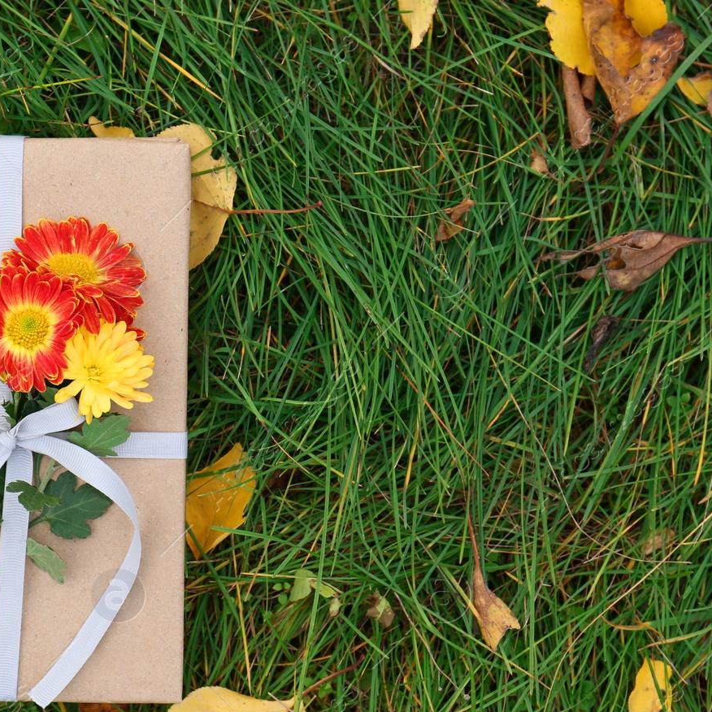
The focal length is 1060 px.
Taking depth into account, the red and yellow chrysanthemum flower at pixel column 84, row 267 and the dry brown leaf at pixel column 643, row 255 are 8.9 inches apart.
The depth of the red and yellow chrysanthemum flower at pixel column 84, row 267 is 14.6 inches.
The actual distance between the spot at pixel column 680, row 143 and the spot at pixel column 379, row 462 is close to 7.2 inches.
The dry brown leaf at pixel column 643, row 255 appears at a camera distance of 17.1 inches.
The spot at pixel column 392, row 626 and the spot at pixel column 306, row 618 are 1.5 inches apart.
